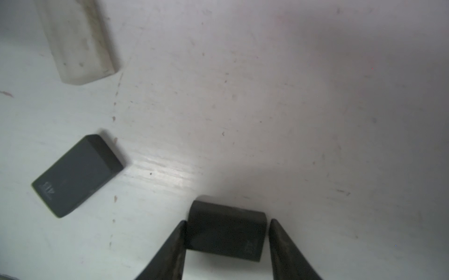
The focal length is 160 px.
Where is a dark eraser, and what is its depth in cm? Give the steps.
Position in the image: (89, 164)
Edge pixels: (44, 201), (109, 148)
Size in the image = √((109 - 44)² + (201 - 148)²) = 84 px
Real size ≈ 4.5 cm
Distance = focal length × real size / size in the image = 160 × 4.5 / 84 = 8.6 cm
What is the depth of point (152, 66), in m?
0.086
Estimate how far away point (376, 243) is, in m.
0.096
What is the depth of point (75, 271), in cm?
10.4
